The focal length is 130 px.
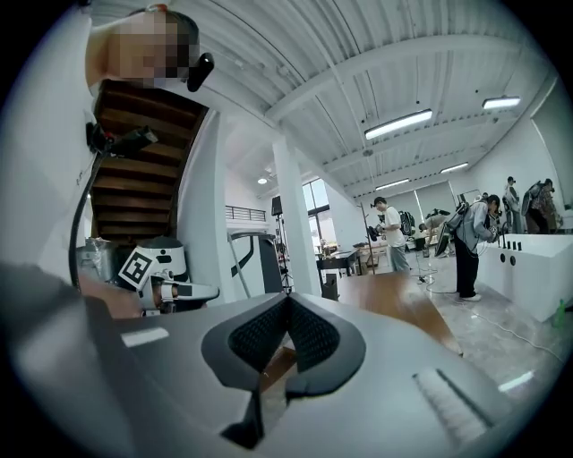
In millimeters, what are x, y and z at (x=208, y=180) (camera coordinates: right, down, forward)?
(-731, -424, 1094)

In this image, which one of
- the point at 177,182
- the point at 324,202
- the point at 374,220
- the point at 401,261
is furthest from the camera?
the point at 324,202

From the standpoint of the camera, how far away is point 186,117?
3.492 ft

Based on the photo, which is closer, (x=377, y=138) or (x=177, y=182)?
(x=177, y=182)

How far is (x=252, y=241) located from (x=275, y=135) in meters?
1.451

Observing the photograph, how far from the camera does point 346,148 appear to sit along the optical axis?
238.2cm

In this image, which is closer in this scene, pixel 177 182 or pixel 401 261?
pixel 177 182

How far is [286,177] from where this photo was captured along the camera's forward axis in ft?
5.304

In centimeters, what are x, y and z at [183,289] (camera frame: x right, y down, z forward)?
(-18.5, 11.1, 19.0)

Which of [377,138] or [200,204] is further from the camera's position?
[377,138]

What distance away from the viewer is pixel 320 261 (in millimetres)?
1903

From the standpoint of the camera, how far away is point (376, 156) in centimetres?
260.4

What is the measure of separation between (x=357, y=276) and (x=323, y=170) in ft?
7.900

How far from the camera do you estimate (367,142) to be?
2.174 m

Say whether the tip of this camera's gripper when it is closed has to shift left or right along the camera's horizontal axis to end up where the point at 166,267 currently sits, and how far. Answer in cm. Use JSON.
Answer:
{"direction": "left", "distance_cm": 121.4}

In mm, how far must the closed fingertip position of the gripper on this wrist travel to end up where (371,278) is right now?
1166

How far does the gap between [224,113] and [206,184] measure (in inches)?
34.62

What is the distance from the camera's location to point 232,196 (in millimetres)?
6606

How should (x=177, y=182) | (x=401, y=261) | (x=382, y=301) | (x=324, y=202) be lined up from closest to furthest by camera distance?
(x=382, y=301), (x=177, y=182), (x=401, y=261), (x=324, y=202)

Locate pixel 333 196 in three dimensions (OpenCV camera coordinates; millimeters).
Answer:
(2014, -1343, 5748)

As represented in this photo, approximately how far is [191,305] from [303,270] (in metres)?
1.331

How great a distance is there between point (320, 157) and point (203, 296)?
3075 mm

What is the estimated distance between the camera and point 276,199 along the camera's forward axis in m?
2.415

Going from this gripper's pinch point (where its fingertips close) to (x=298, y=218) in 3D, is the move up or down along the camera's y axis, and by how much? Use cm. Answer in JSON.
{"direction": "up", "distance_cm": 14.0}

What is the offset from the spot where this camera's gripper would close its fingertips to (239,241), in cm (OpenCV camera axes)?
(-51.7, 10.4, 129.4)

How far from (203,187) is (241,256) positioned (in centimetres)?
79.4

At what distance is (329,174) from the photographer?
3.027 m
